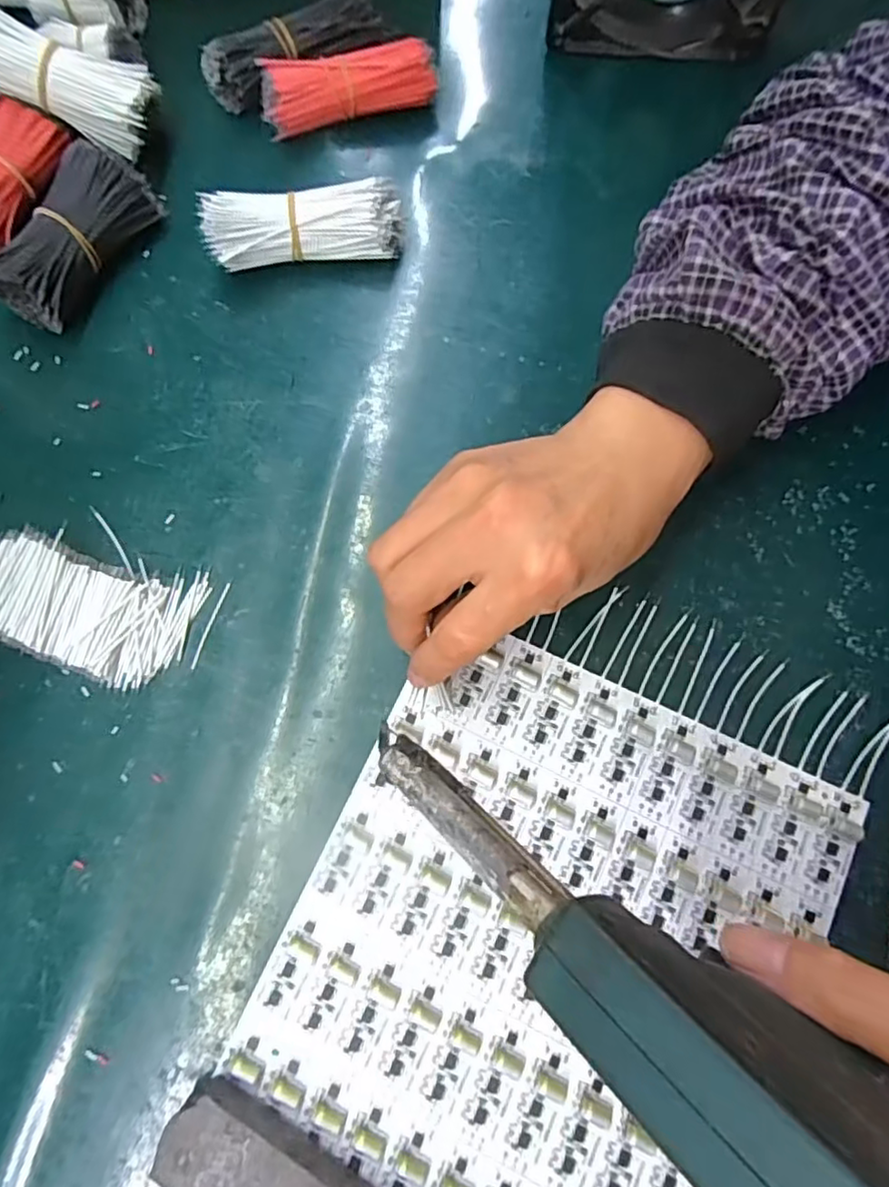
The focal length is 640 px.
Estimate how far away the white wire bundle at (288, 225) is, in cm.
32.4
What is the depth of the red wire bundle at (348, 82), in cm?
34.6
